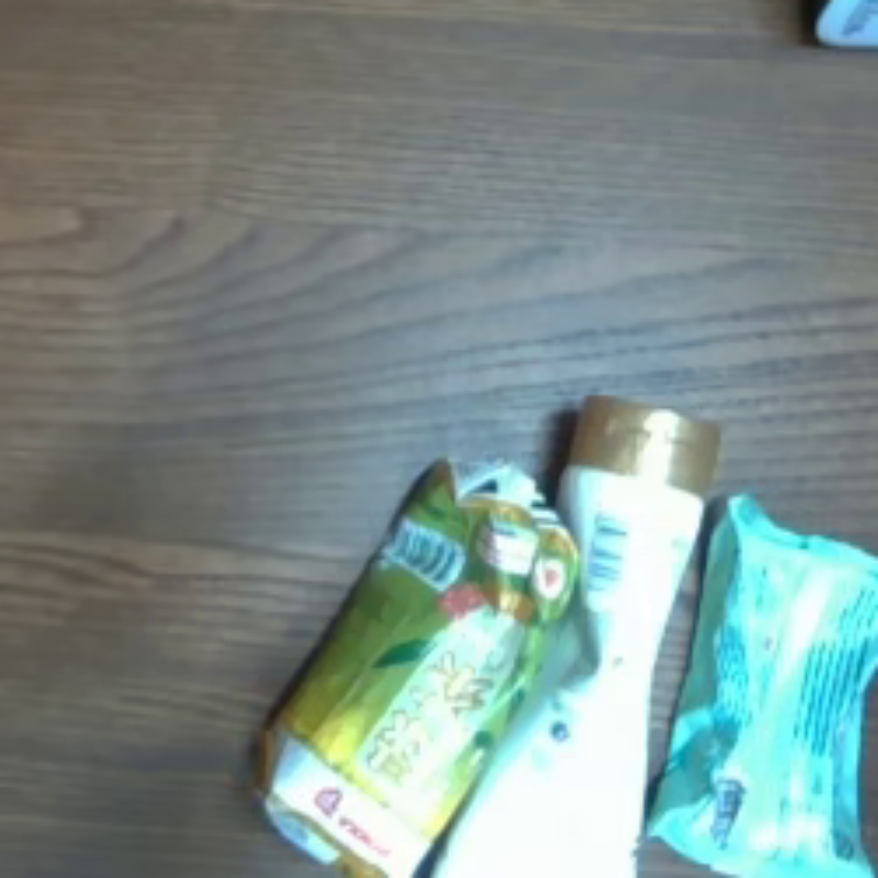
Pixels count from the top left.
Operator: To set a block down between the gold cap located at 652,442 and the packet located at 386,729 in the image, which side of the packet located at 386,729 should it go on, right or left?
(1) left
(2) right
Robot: (2)
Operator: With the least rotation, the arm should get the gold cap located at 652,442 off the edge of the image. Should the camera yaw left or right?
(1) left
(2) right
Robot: (1)
